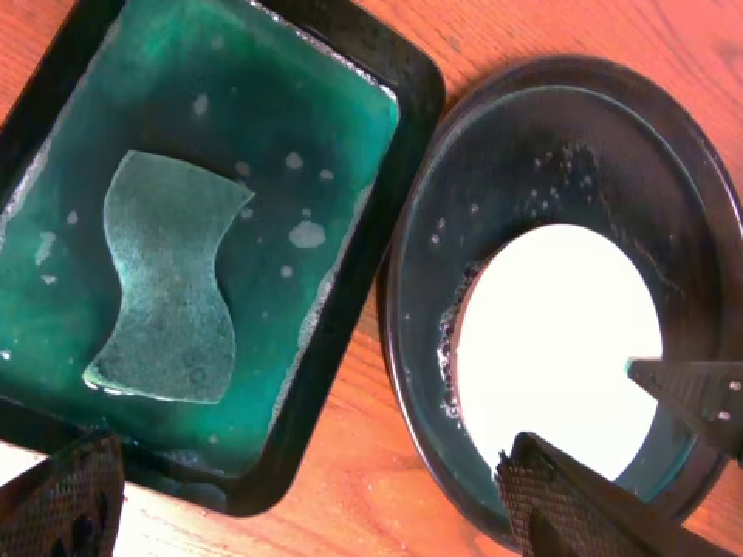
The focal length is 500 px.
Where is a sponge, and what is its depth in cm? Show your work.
Pixel: (164, 358)
Endpoints: (155, 396), (183, 163)
Span in the image = sqrt((183 - 155)^2 + (396 - 163)^2) = 235 px
True span ≈ 12.5 cm
Distance from the camera = focal length * true span / span in the image = 500 * 12.5 / 235 = 26.6 cm
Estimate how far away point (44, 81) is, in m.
0.246
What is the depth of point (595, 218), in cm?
37.4
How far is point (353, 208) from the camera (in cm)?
30.7
